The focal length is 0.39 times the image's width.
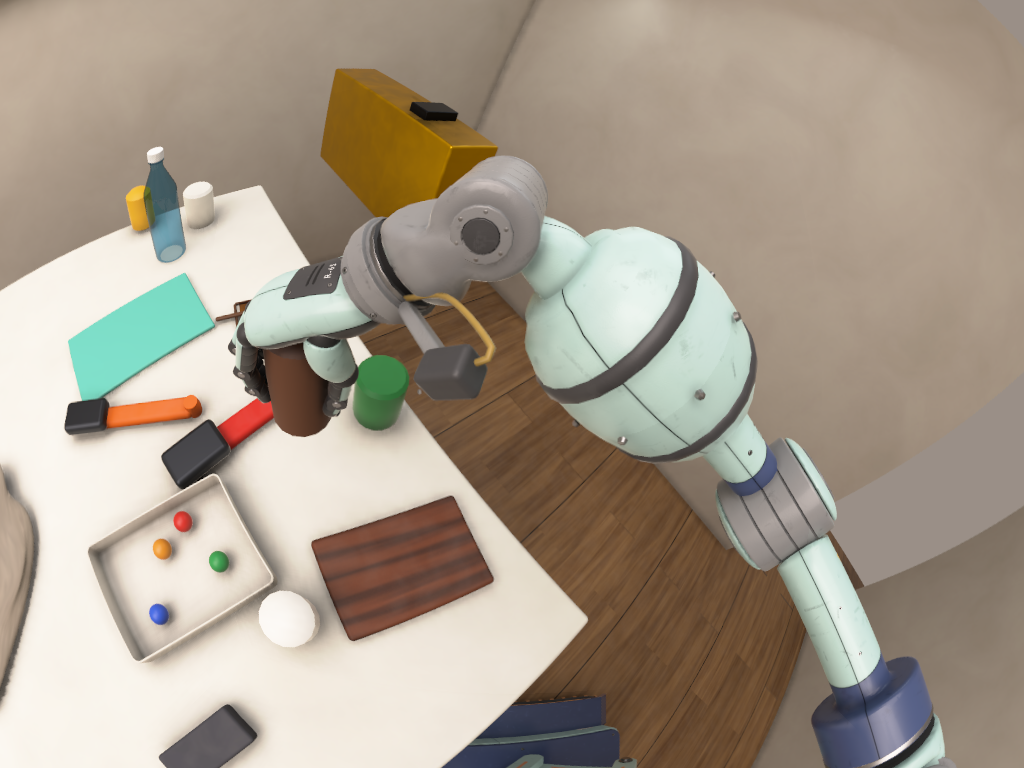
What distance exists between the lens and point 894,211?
2.240 feet

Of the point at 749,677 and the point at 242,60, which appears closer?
the point at 242,60

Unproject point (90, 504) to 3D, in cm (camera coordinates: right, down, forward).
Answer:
(-54.5, 15.6, 28.0)

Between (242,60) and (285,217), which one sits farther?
(285,217)

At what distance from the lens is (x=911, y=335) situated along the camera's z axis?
77.2 centimetres

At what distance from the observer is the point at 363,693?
328mm

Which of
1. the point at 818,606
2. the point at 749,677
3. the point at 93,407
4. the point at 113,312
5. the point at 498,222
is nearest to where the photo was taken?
the point at 498,222

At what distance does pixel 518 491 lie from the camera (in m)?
1.39

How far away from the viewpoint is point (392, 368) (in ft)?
1.60

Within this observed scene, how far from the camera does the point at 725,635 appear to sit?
1.32 meters

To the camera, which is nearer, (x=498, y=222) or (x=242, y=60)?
(x=498, y=222)

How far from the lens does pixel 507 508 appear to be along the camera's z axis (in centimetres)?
133.5

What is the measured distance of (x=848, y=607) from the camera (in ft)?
0.63

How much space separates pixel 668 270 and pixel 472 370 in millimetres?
102

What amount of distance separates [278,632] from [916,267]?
5.228 feet

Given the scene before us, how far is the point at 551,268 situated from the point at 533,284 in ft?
0.04

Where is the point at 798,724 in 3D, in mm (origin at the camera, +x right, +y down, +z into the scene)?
(1313, 1561, 967)

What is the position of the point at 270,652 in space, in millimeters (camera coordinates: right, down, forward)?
(-271, 302, 312)

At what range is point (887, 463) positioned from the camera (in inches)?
37.01

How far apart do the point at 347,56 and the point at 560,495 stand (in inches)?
69.06

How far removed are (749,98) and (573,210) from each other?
0.82 metres

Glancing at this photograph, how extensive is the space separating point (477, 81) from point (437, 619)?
1834mm

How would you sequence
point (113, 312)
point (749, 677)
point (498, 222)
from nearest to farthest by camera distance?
point (498, 222), point (113, 312), point (749, 677)
